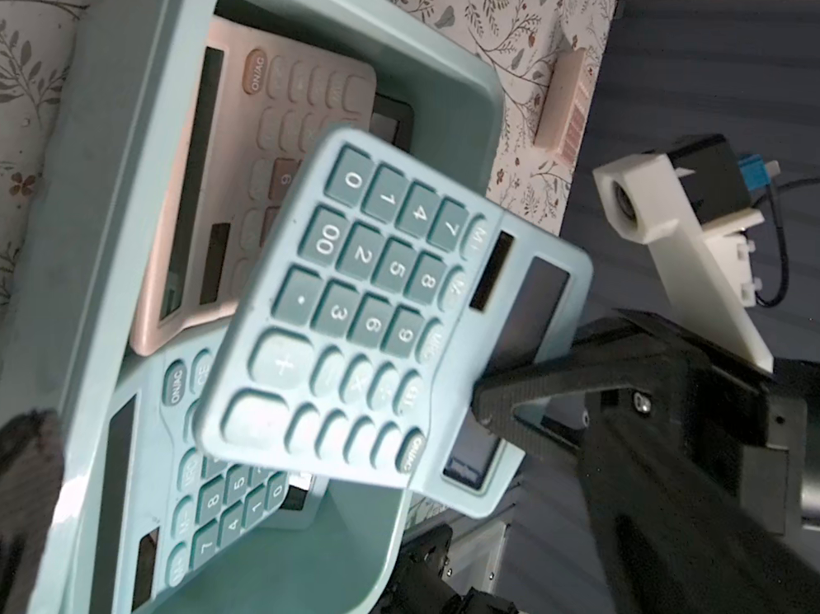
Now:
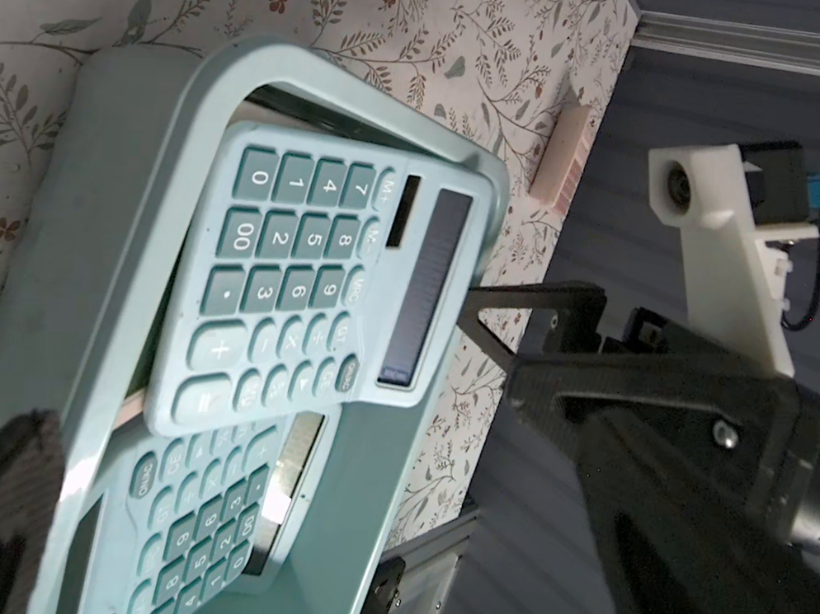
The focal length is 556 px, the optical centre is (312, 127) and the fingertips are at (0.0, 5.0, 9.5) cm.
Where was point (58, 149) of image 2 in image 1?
[64, 103]
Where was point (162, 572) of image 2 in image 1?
[202, 489]
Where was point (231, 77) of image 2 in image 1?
out of view
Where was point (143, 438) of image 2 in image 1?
[170, 345]
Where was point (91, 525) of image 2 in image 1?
[127, 428]
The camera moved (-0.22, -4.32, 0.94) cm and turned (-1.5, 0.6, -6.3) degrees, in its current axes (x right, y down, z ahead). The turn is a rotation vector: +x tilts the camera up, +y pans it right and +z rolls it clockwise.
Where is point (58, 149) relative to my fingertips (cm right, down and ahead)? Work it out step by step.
Same point in image 1: (64, 103)
Lens distortion: small
Without the rotation = (64, 103) rotated by (1.5, -0.6, 6.3) degrees = (61, 61)
Shift in y = 61 - 149 = -88 px
Pixels from centre = 61 - 127 = -66 px
Depth = (focal length · move down - pixels from centre · move ahead) / shift = (556 · (-4.32) - (-66) · 0.94) / (-88) = (-2401.92 - (-62.04)) / (-88) = -2339.88 / (-88) = 26.6 cm
Right of the camera = (x - centre x) · depth / focal length = (58 - 312) · 26.6 / 556 = -12.2 cm
Down from the camera = (y - centre y) · depth / focal length = (149 - 127) · 26.6 / 556 = 1.1 cm
Offset = (right, down, depth) - fingertips = (-12.2, 1.1, 26.6) - (0.0, 5.0, 9.5) = (-12.2, -3.9, 17.1) cm
Between the fingers? no
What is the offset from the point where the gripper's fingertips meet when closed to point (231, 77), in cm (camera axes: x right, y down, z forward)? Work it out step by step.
Same point in image 1: out of view, so can't triangulate
Depth ≈ 16.0 cm
Right of the camera = (x - centre x) · depth / focal length = (231 - 312) · 16.0 / 556 = -2.3 cm
Down from the camera = (y - centre y) · depth / focal length = (77 - 127) · 16.0 / 556 = -1.4 cm
Offset = (right, down, depth) - fingertips = (-2.3, -1.4, 16.0) - (0.0, 5.0, 9.5) = (-2.3, -6.4, 6.5) cm
Between the fingers? no
